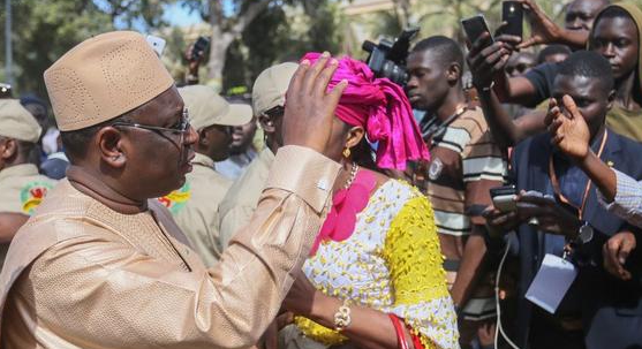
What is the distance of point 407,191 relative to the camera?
2.94 m

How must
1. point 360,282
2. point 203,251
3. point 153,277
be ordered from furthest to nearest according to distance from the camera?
1. point 203,251
2. point 360,282
3. point 153,277

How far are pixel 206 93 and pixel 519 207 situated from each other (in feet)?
8.21

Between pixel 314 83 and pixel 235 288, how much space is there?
0.53 m

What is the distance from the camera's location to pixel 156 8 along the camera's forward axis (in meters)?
28.0

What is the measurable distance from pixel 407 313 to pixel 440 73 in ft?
8.58

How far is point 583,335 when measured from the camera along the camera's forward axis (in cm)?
377

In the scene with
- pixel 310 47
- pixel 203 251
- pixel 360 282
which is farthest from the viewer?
pixel 310 47

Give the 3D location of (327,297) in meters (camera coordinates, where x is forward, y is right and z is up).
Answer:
(2.75, 0.02, -0.41)

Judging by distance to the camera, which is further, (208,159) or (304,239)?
(208,159)

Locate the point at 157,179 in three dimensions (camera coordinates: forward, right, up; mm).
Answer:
(2180, -424, -12)

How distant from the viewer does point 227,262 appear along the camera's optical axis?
6.21 feet

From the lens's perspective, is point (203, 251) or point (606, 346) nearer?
point (606, 346)

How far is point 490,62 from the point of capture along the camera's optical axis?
13.4 feet

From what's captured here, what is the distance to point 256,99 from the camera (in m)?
4.07

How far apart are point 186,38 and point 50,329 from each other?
117 feet

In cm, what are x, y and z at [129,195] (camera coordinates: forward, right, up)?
(219, -50, -5)

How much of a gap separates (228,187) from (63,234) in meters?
3.04

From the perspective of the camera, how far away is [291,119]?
79.2 inches

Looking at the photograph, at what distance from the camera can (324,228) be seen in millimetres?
2982

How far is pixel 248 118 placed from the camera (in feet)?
17.9

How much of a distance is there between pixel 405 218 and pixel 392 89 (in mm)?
480

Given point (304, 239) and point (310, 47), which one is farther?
point (310, 47)
